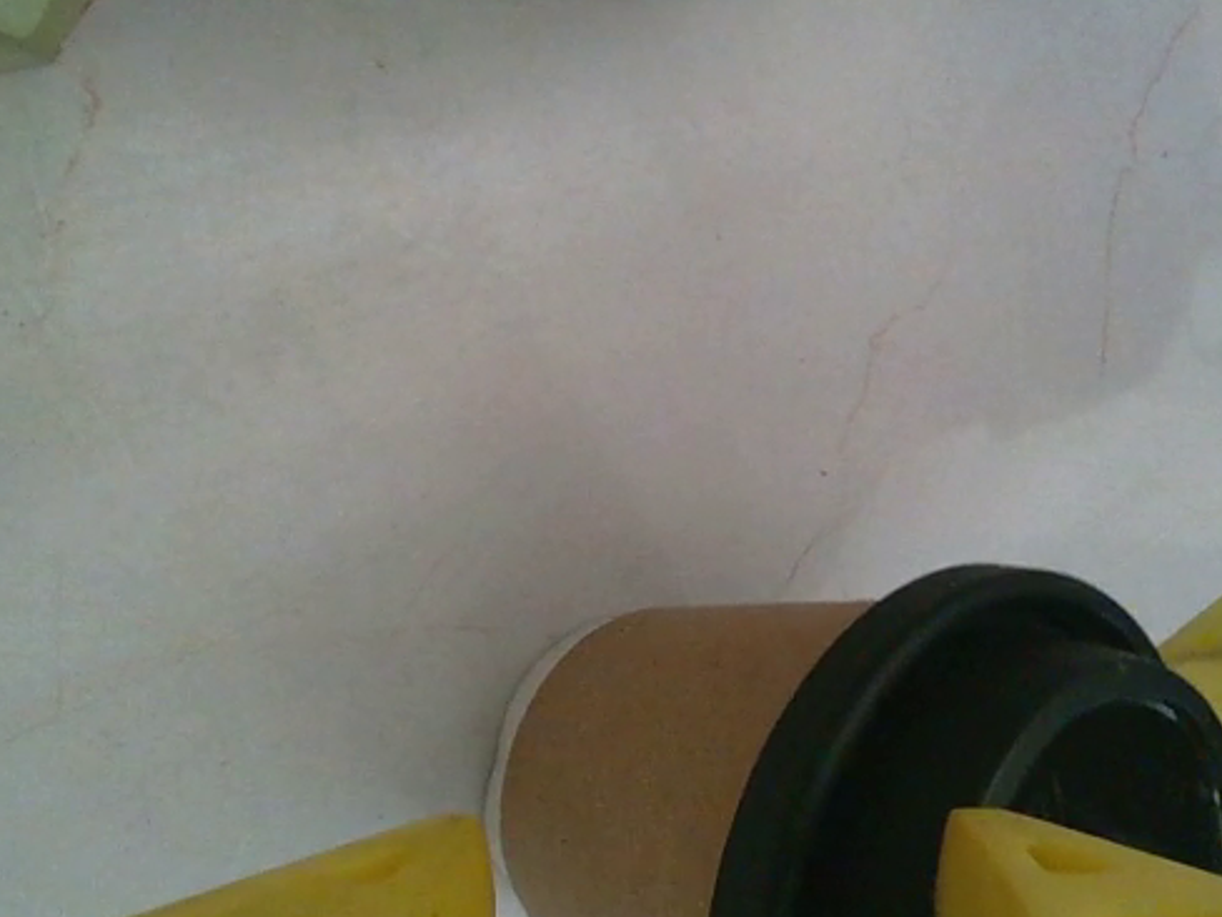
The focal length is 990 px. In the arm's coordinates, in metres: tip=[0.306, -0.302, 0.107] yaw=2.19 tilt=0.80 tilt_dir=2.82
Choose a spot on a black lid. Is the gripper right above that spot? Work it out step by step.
Black lid: pixel (987, 687)
Spot straight below the gripper: (367, 704)
Offset right in the picture ≈ 0.032 m
Offset up in the picture ≈ 0.013 m
Picture right, in the arm's axes = (cos(yaw), sin(yaw)) = (cos(2.19), sin(2.19)) = (-0.580, 0.814)
Picture up, in the arm's axes = (-sin(yaw), cos(yaw)) = (-0.814, -0.580)
Move = offset right × picture right + offset up × picture up = 0.032 × (-0.580, 0.814) + 0.013 × (-0.814, -0.580) = (-0.029, 0.019) m
Goal = tip + move = (0.306, -0.302) + (-0.029, 0.019) = (0.277, -0.283) m
Distance to move = √((-0.029)² + 0.019²) = 0.035 m
Lined up (within 0.02 m)? 0.035 ≥ 0.02, so no
